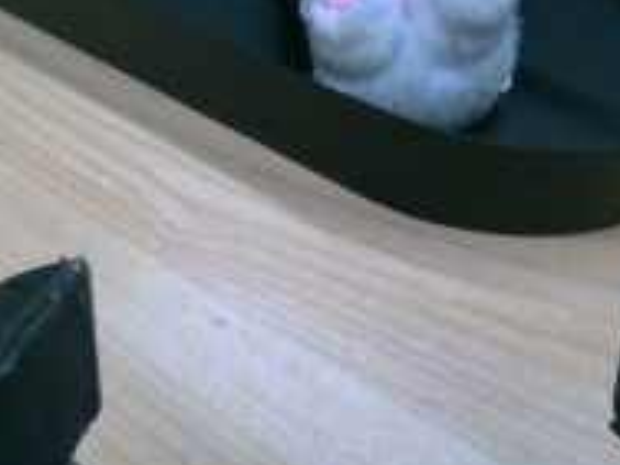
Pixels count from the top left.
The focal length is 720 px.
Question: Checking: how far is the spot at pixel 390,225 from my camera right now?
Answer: 18.4 centimetres or so.

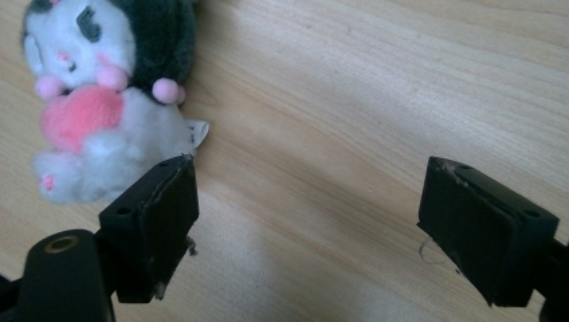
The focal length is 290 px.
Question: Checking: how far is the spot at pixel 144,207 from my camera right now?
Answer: 6.6 centimetres or so.

